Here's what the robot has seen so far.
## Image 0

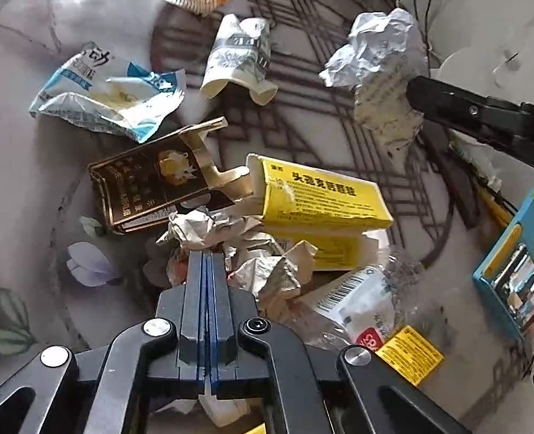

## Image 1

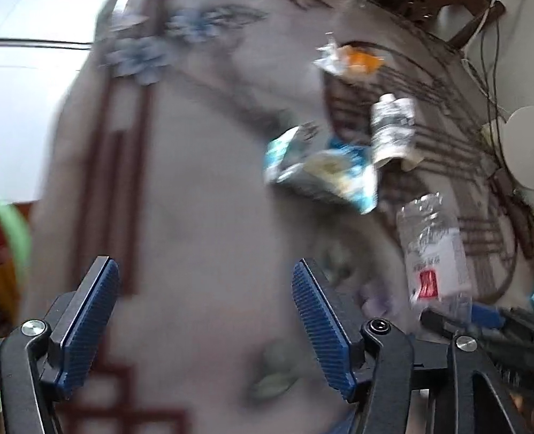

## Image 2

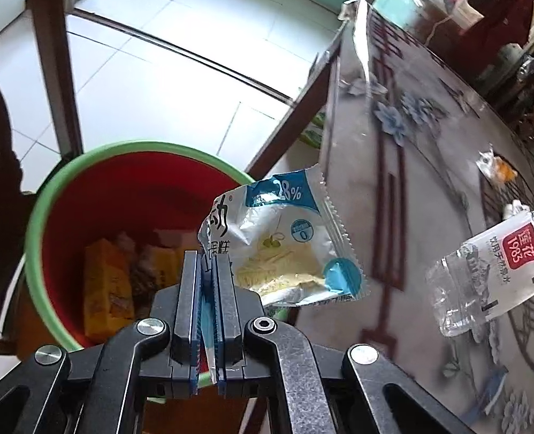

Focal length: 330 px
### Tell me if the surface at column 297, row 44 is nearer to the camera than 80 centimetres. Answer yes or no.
no

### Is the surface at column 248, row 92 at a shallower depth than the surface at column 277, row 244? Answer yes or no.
no

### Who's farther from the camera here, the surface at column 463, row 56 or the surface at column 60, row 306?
the surface at column 463, row 56

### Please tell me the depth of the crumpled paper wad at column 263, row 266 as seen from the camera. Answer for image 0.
15.8 centimetres

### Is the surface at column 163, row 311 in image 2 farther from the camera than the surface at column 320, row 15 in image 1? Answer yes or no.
no

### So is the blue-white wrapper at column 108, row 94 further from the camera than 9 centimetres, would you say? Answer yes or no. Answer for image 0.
yes

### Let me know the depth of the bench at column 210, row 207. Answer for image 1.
23.2 centimetres

